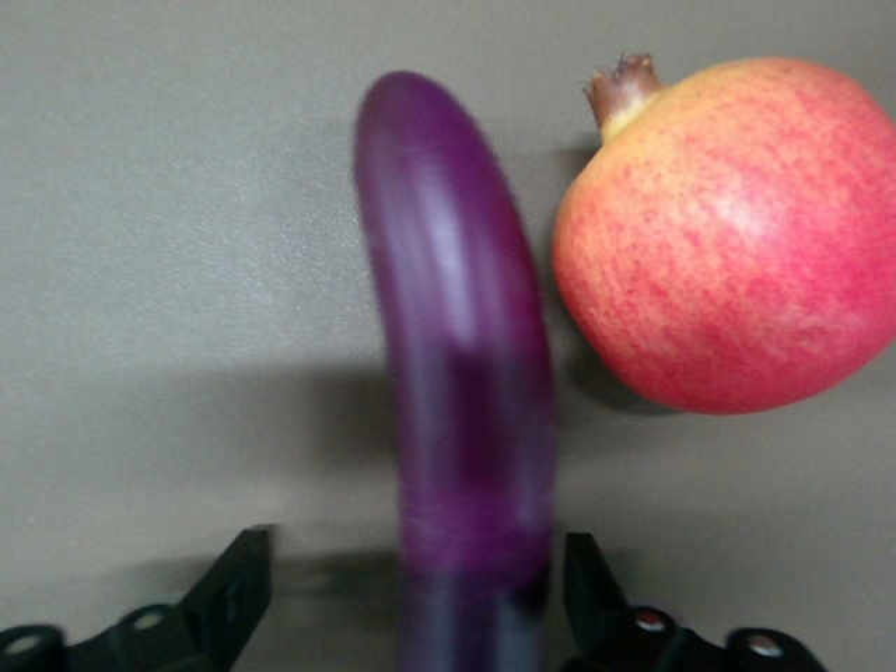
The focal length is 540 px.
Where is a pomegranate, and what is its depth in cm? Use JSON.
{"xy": [728, 231], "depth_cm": 9.7}
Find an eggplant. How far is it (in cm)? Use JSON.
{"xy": [455, 380], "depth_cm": 11.4}
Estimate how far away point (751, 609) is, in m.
0.17
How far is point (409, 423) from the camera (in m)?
0.12
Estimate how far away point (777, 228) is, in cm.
9.4
